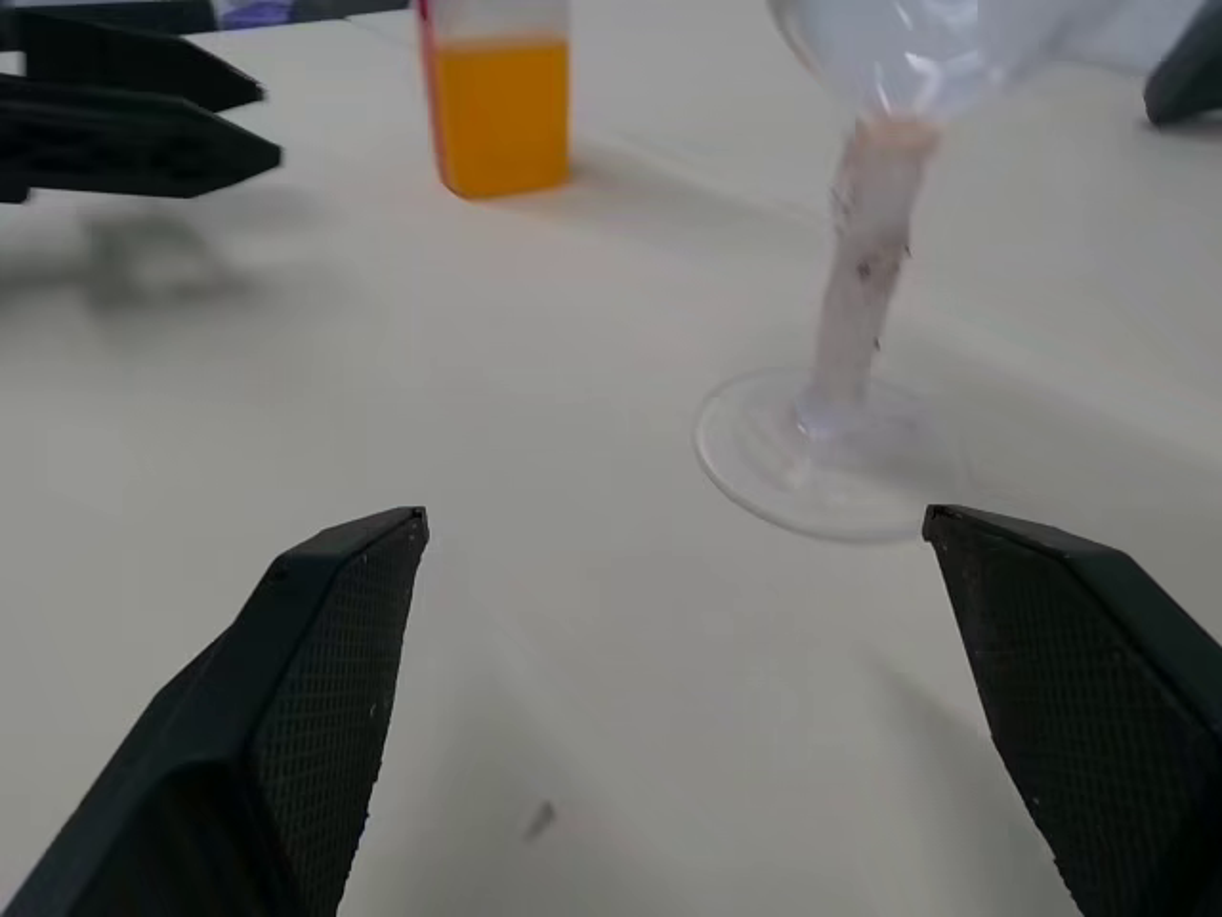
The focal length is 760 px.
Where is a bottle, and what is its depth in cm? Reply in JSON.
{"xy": [493, 56], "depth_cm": 28.8}
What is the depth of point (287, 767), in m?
0.061
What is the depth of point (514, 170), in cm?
31.8
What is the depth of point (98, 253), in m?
0.263
